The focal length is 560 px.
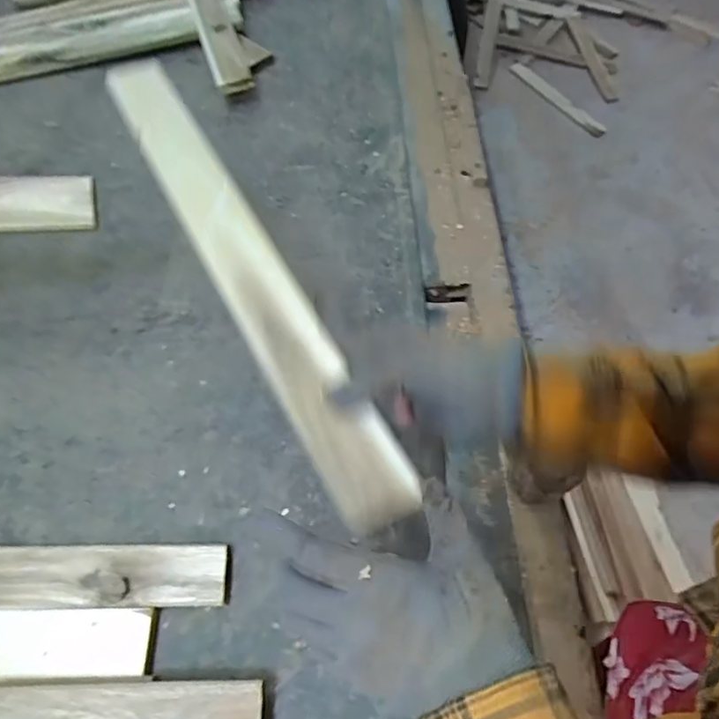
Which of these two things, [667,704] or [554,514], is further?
[554,514]

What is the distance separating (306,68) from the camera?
84.8 cm

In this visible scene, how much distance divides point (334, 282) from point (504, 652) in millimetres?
454

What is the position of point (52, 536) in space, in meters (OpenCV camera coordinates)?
(-0.279, 0.161, 0.514)

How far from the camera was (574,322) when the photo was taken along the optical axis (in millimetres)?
1547

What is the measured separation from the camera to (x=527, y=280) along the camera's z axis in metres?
1.63

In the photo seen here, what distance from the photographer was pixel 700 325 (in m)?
1.61

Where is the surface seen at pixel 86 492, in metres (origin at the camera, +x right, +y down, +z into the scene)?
(-0.258, 0.126, 0.534)

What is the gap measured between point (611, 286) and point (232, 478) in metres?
1.44

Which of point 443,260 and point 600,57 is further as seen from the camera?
point 600,57

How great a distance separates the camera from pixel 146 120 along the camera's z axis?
1.538 feet

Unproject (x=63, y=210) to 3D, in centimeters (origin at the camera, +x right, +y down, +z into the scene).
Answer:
(-26.9, -13.5, 51.1)

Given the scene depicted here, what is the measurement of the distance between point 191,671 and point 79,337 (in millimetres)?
354

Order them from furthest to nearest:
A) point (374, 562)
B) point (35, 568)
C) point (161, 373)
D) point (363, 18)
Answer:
point (363, 18), point (161, 373), point (35, 568), point (374, 562)

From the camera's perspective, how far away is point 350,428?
348mm

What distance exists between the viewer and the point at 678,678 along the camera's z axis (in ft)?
1.07

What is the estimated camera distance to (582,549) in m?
1.17

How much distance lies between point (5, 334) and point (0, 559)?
246 mm

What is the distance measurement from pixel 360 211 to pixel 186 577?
0.46 m

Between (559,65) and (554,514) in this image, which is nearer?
(554,514)

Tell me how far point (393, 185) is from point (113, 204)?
35.4 centimetres

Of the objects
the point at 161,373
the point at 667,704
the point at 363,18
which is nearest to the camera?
the point at 667,704

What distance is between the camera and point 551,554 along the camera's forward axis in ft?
1.66
